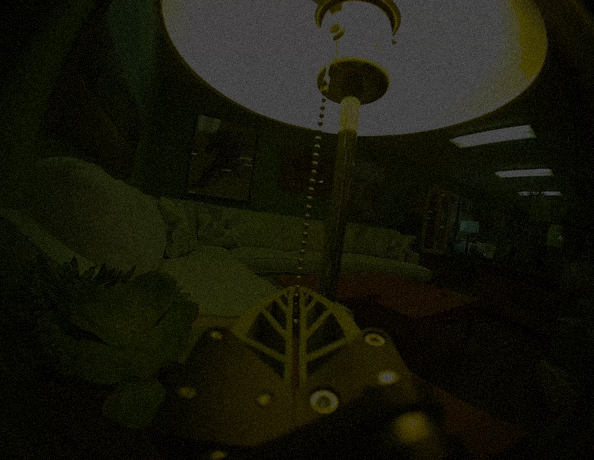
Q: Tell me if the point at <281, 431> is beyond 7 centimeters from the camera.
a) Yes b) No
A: b
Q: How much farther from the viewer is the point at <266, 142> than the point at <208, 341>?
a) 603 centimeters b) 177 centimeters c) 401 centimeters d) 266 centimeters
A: d
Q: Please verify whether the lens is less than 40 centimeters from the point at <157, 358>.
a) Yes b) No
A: a
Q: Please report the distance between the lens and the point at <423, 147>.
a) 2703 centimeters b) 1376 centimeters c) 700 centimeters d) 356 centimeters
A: d
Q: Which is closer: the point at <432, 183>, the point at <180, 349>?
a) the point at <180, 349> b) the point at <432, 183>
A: a
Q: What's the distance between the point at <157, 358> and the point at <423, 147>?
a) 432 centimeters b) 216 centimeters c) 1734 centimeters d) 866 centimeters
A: a
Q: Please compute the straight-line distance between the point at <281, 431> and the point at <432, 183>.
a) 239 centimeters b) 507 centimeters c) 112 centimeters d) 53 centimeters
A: b
